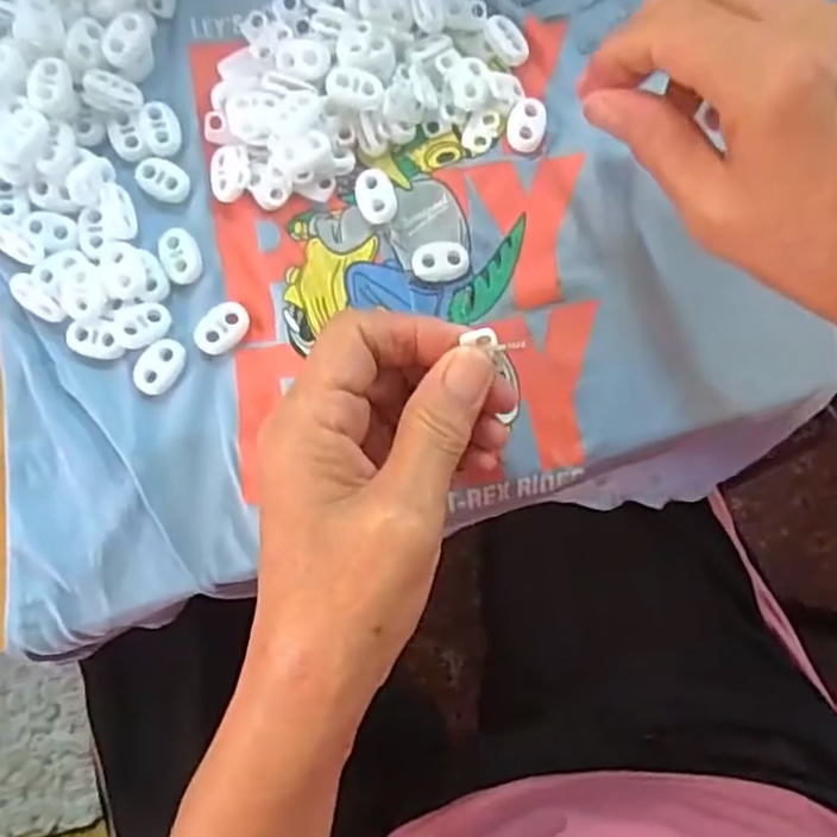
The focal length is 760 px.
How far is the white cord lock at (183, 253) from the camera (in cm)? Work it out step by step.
Endpoints: (180, 228), (180, 285)
Actual span ≈ 2.3 cm
Span in pixels = 285 - 228 = 57 px
Distance = focal length × actual span / span in pixels = 760 × 2.3 / 57 = 30.7 cm
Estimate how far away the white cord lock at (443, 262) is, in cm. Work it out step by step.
Endpoints: (410, 262), (469, 262)
Actual span ≈ 2.4 cm
Span in pixels = 469 - 410 = 59 px
Distance = focal length × actual span / span in pixels = 760 × 2.4 / 59 = 30.9 cm
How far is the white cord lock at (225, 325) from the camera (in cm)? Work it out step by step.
Endpoints: (243, 306), (200, 350)
Actual span ≈ 2.4 cm
Span in pixels = √((243 - 200)² + (350 - 306)²) = 62 px
Distance = focal length × actual span / span in pixels = 760 × 2.4 / 62 = 29.4 cm
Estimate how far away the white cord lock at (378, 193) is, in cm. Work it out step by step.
Endpoints: (375, 168), (375, 225)
Actual span ≈ 2.3 cm
Span in pixels = 225 - 168 = 57 px
Distance = focal length × actual span / span in pixels = 760 × 2.3 / 57 = 30.7 cm
